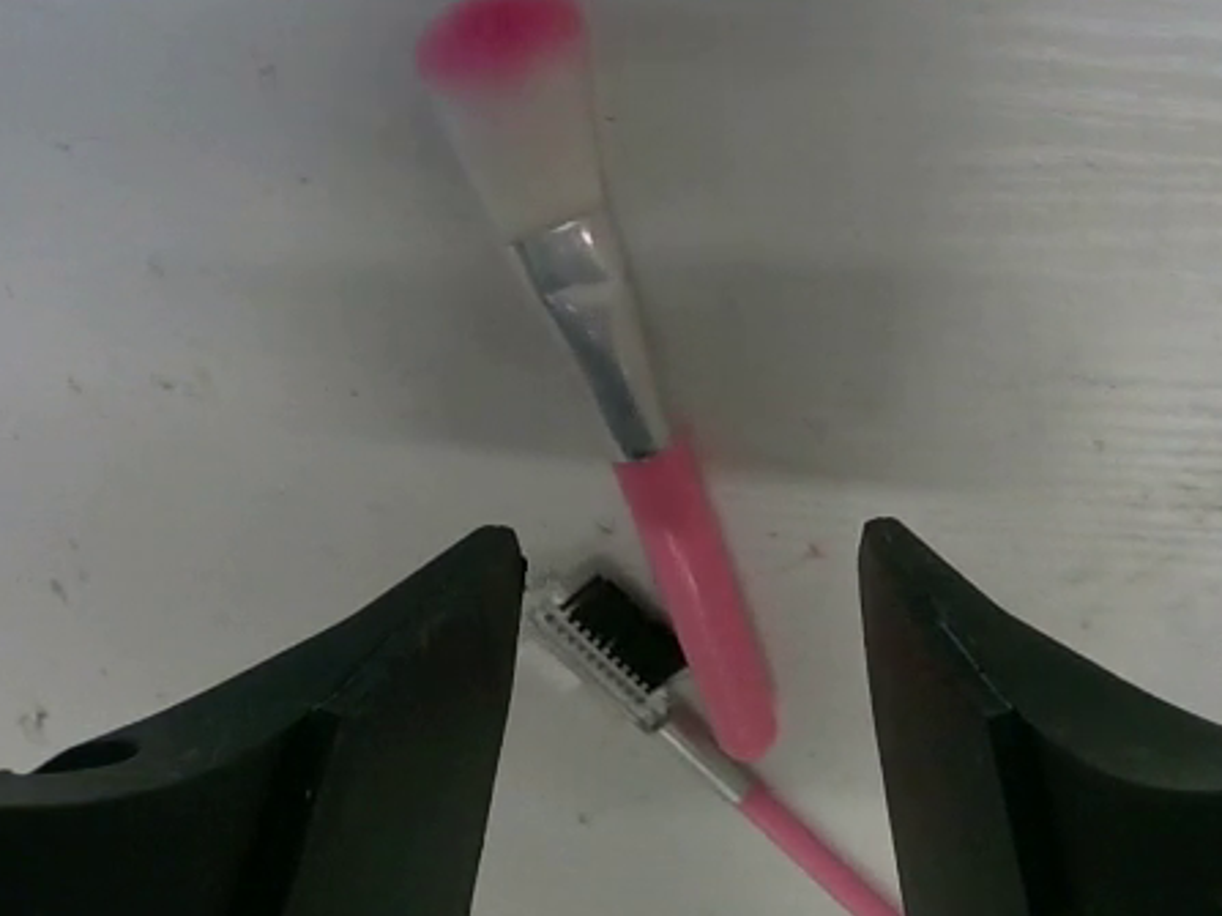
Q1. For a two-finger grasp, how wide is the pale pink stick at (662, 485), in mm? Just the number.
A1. 11

